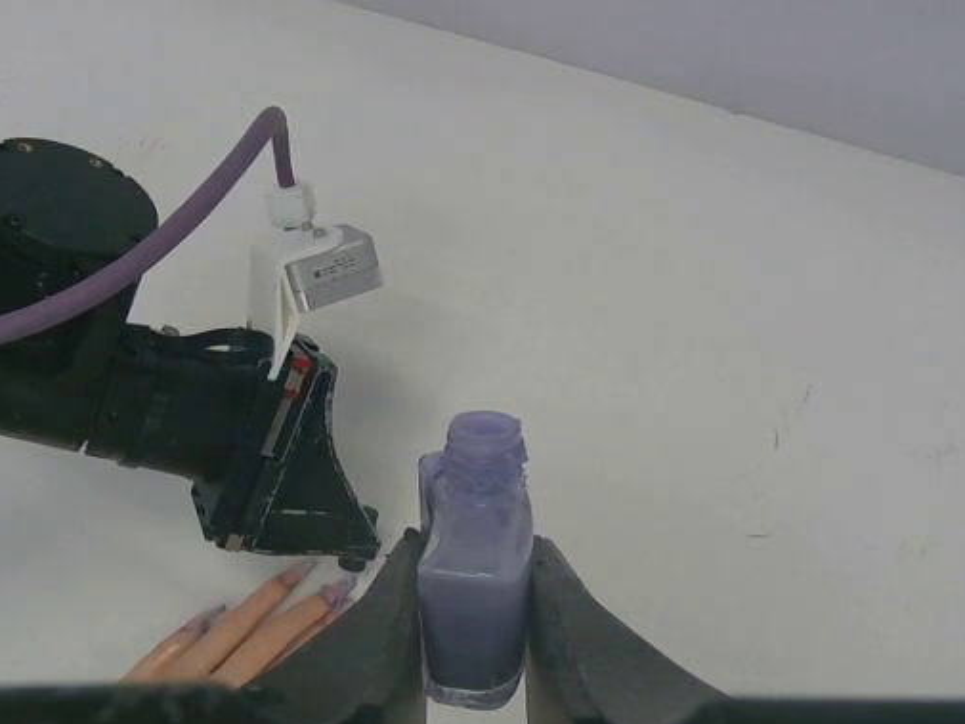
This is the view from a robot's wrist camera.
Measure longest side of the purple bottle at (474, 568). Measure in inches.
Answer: 2.0in
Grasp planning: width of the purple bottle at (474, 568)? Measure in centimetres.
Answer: 1.8cm
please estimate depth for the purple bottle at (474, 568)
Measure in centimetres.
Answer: 11.8cm
